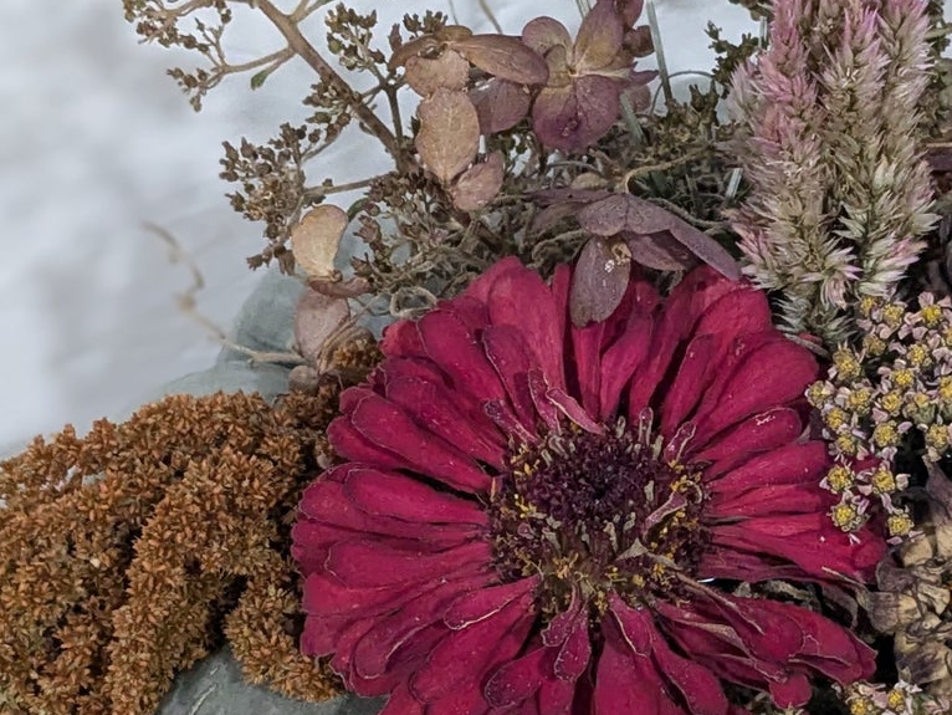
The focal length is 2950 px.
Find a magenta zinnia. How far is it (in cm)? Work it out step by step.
Position in the image: (578, 535)
Edge pixels: (306, 641), (823, 449)
Size in the image = sqrt((823 - 306)**2 + (641 - 449)**2) = 552 px
Actual size ~ 8.9 cm
Distance from the camera = focal length * actual size / size in the image = 2950 * 8.9 / 552 = 47.6 cm
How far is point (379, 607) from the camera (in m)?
0.47
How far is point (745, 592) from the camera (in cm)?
48.1
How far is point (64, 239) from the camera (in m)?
0.68
